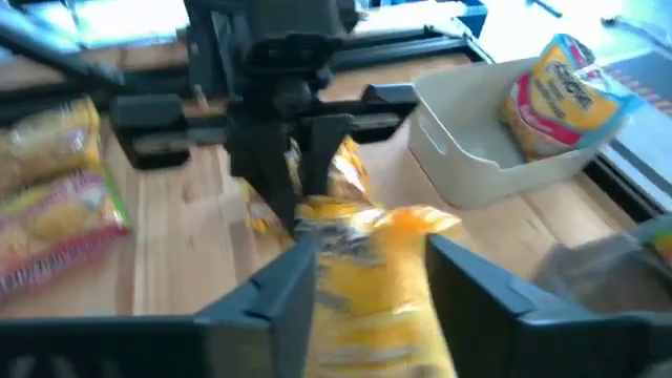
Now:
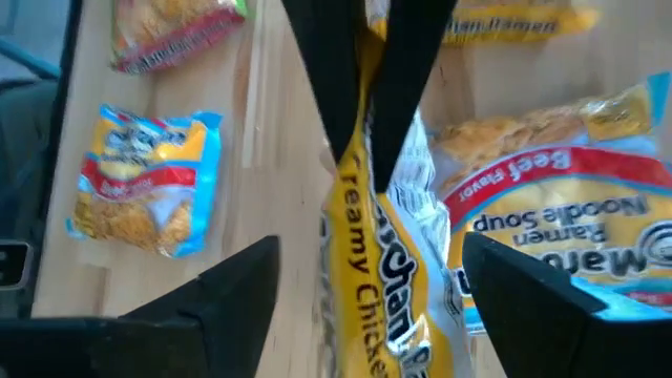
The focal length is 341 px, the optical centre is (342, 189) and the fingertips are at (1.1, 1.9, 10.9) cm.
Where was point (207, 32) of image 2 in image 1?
[88, 246]
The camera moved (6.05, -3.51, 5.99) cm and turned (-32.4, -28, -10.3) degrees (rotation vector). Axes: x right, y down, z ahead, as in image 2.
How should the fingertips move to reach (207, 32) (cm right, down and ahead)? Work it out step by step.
Same point in image 1: (88, 246)
Lens distortion: small
Corrected for the turn = (88, 246) rotated by (32.4, 28, 10.3) degrees = (292, 22)
Shift in x = 292 − 207 = 85 px
Pixels from centre = 292 − 342 = -50 px
Depth = (focal length × move right − pixels from centre × move ahead) / shift = (341 × 6.05 − (-50) × 5.99) / 85 = (2063.05 − (-299.5)) / 85 = 2362.55 / 85 = 27.8 cm
Right of the camera ≈ -11.1 cm
Down from the camera ≈ -13.0 cm
Offset = (right, down, depth) − fingertips = (-11.1, -13.0, 27.8) − (1.1, 1.9, 10.9) = (-12.2, -14.9, 16.9) cm
Is that point where the fingertips would close? no
